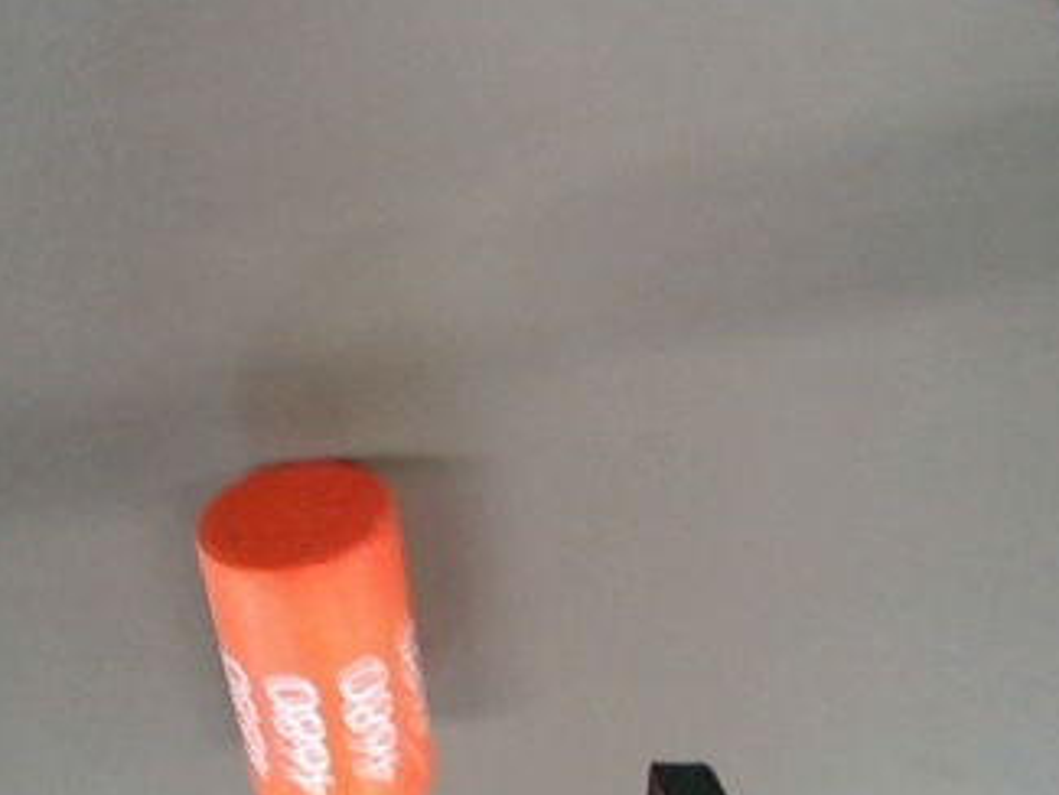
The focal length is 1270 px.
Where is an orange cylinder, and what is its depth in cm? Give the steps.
Location: (311, 650)
Edge pixels: (223, 672), (418, 633)
Size in the image = sqrt((418 - 223)^2 + (672 - 633)^2) = 199 px
Real size ≈ 4.6 cm
Depth = focal length * real size / size in the image = 1270 * 4.6 / 199 = 29.4 cm
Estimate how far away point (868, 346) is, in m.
0.288
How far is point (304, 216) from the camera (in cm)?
28.0
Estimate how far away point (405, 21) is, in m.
0.260
